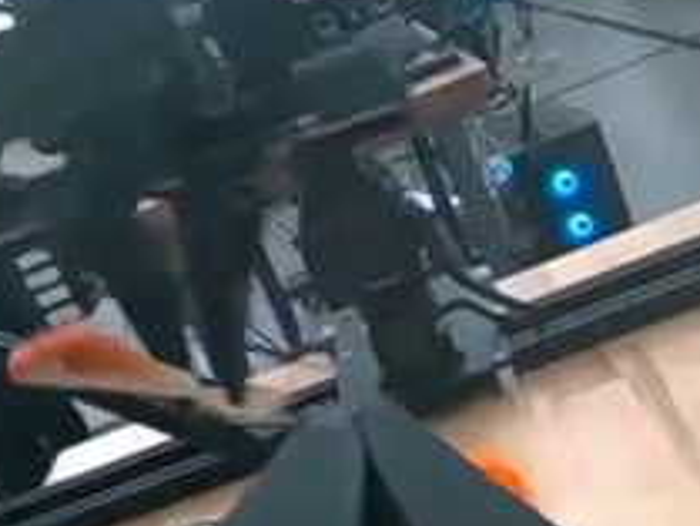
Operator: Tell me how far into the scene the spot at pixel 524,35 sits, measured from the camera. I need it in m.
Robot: Around 6.00 meters
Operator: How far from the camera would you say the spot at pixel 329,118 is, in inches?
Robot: Around 14 inches
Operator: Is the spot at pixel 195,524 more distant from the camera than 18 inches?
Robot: Yes
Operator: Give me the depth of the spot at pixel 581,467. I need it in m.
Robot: Around 0.63 meters
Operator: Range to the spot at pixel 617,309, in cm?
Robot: Around 77 centimeters
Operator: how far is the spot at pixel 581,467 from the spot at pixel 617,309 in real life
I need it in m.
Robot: Around 0.17 meters
